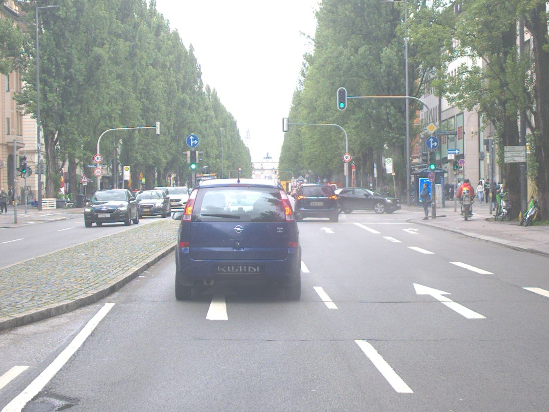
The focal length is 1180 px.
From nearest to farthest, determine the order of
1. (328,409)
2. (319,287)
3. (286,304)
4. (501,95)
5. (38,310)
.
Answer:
(328,409)
(38,310)
(286,304)
(319,287)
(501,95)

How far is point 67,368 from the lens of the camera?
995 cm

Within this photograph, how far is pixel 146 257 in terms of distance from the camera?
22.6 metres

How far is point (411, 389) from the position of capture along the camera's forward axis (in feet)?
29.2

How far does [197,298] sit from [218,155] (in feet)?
130

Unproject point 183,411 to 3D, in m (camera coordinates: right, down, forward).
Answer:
(-0.62, 1.40, 8.04)

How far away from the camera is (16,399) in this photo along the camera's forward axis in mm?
8408

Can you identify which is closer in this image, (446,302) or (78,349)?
(78,349)

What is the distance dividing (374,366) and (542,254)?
17516 millimetres

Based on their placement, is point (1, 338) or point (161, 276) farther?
point (161, 276)

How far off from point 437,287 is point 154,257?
22.4 ft

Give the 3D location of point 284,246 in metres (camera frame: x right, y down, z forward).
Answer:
(0.13, 0.50, 14.77)

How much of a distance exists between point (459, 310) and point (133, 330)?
4.18 metres

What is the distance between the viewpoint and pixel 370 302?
15543 millimetres

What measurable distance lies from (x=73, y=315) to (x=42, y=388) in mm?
4916

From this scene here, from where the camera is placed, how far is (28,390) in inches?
346

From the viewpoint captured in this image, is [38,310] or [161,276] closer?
[38,310]

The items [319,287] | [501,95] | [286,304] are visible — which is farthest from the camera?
[501,95]

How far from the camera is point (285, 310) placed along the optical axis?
1466cm

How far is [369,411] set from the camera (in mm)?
8072

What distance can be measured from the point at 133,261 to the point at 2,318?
886cm

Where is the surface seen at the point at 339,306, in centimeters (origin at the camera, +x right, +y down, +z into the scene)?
(84, 128, 1513)

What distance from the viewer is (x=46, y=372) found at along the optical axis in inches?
381
